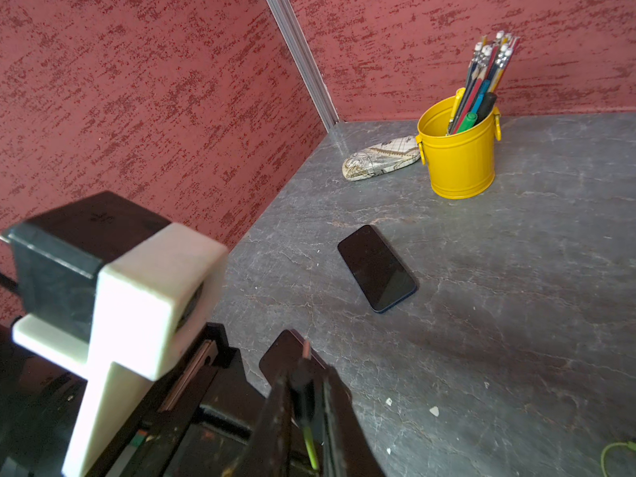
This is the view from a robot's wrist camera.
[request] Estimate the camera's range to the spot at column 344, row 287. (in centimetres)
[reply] About 44.1 cm
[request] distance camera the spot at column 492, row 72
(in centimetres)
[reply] About 33.5 cm
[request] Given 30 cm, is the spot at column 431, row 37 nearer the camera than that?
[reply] Nope
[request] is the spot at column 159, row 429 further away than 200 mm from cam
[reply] Nope
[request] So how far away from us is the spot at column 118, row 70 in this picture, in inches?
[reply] About 17.9 in
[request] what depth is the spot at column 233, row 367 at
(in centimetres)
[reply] About 15.0 cm
